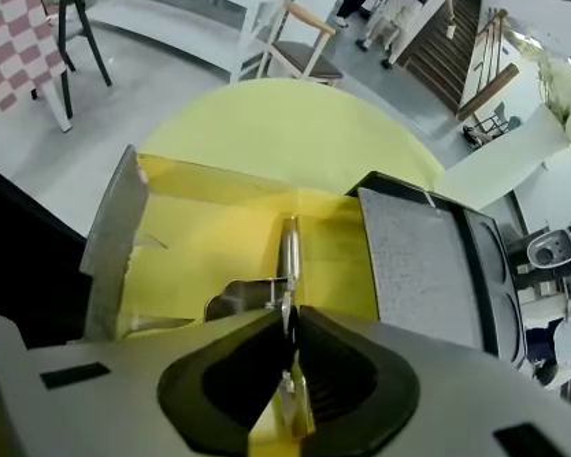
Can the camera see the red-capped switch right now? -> no
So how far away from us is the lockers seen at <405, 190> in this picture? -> I can't see the lockers here.
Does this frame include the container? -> yes
